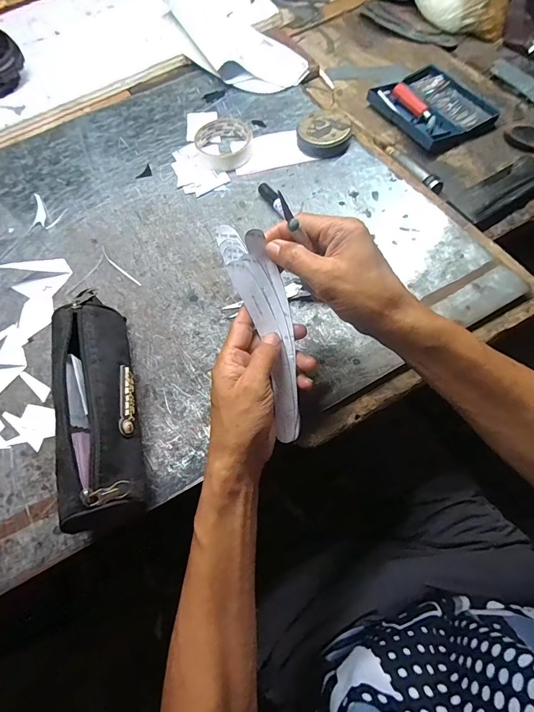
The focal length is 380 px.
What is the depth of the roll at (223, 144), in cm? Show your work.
Opposite edges: (193, 143), (251, 143)
Actual size ≈ 8.4 cm
Size in the image = 251 - 193 = 58 px
Depth = focal length * actual size / size in the image = 380 * 8.4 / 58 = 55.0 cm
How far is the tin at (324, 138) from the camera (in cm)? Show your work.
Opposite edges: (296, 133), (352, 133)
Actual size ≈ 8.0 cm
Size in the image = 352 - 296 = 56 px
Depth = focal length * actual size / size in the image = 380 * 8.0 / 56 = 54.3 cm
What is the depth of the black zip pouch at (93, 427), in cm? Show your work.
Opposite edges: (90, 290), (104, 531)
Actual size ≈ 23.4 cm
Size in the image = sqrt((104 - 90)^2 + (531 - 290)^2) = 241 px
Depth = focal length * actual size / size in the image = 380 * 23.4 / 241 = 36.9 cm
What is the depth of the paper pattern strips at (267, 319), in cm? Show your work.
Opposite edges: (225, 224), (294, 441)
Actual size ≈ 20.3 cm
Size in the image = sqrt((294 - 225)^2 + (441 - 224)^2) = 228 px
Depth = focal length * actual size / size in the image = 380 * 20.3 / 228 = 33.8 cm
